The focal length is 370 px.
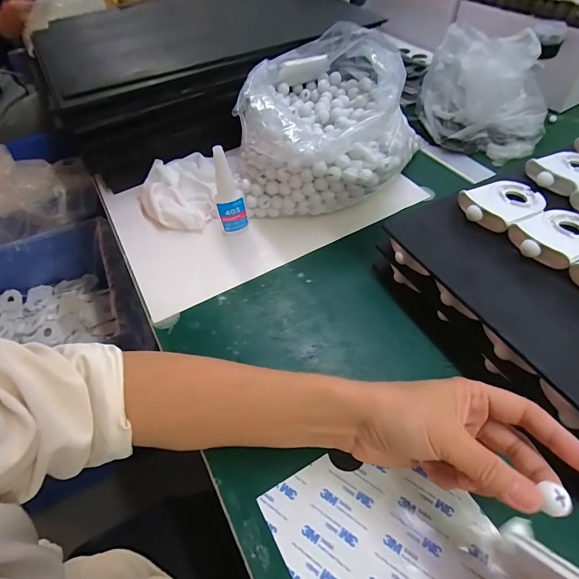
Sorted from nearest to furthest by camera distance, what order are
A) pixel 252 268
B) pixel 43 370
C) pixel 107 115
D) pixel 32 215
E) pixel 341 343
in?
pixel 43 370
pixel 341 343
pixel 252 268
pixel 107 115
pixel 32 215

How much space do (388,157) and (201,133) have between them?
281 mm

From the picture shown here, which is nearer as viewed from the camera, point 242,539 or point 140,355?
point 242,539

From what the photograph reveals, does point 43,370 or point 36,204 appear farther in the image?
point 36,204

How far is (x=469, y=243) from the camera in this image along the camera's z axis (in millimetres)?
353

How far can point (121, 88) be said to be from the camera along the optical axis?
478 mm

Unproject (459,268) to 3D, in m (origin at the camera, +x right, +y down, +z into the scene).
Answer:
(0.153, -0.019, 0.333)

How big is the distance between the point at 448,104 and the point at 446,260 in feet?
1.16

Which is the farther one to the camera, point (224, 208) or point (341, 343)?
point (224, 208)

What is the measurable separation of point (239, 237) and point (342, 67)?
29.8 centimetres

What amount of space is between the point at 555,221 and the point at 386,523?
311 millimetres

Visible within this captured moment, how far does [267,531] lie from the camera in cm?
26.4

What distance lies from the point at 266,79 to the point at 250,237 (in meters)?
0.23

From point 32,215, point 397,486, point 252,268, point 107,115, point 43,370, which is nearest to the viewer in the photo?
point 43,370

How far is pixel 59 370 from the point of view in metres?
0.26

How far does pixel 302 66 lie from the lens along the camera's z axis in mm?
529

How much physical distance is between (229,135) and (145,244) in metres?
0.22

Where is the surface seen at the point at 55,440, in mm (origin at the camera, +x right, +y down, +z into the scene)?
(-150, 97, 236)

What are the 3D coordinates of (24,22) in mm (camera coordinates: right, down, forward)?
(-662, -667, 921)

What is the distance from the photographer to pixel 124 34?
60.3 cm

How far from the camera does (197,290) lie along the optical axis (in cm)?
40.5

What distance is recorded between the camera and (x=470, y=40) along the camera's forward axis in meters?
0.51

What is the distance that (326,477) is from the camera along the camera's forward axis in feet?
0.93
